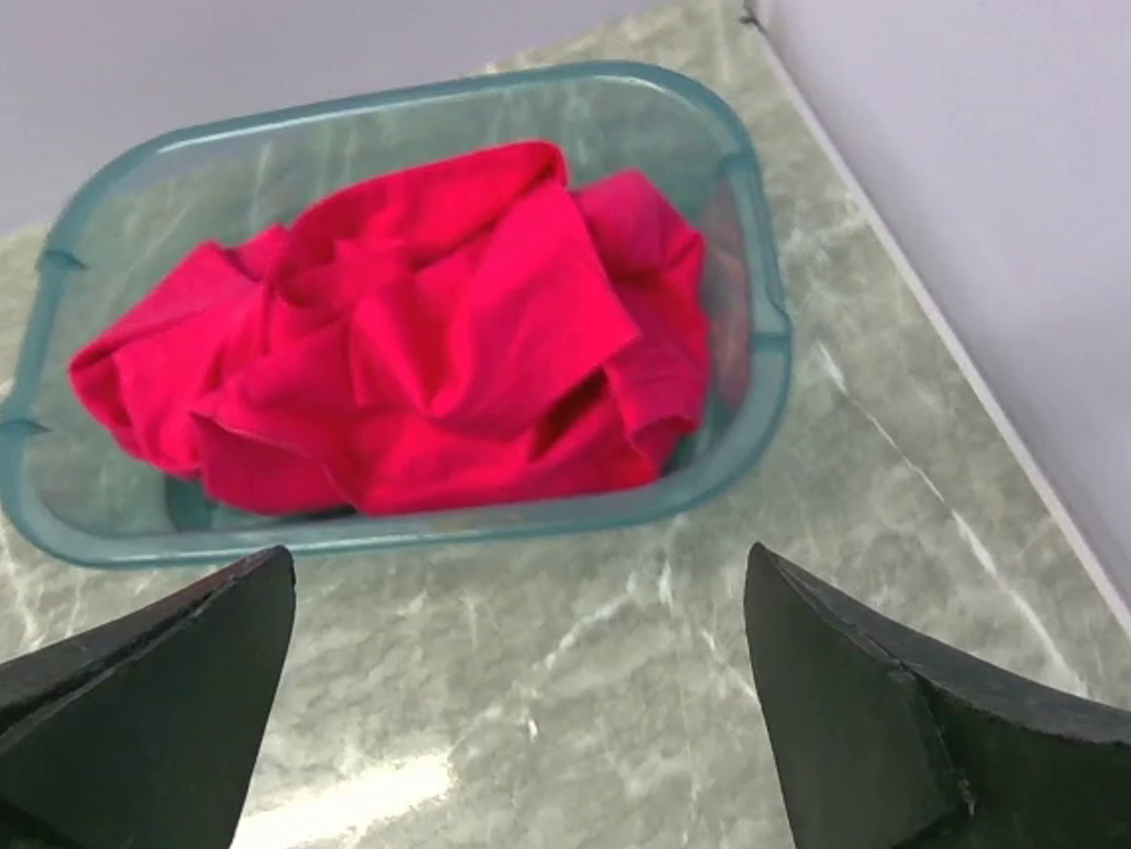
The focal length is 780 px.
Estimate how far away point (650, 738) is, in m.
0.348
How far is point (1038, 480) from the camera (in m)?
0.368
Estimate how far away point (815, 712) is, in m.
0.110
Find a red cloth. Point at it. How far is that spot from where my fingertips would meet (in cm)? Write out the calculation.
Where the fingertips would meet: at (514, 570), depth: about 14.9 cm
Red cloth: at (468, 333), depth: about 35.0 cm
Ahead = object depth - fingertip depth = 35.0 - 14.9 = 20.1 cm
Right of the fingertips: about -2.8 cm
Down from the fingertips: about -8.1 cm
Distance = sqrt(ahead^2 + right^2 + down^2) = sqrt(20.1^2 + (-2.8)^2 + (-8.1)^2) = 21.9 cm
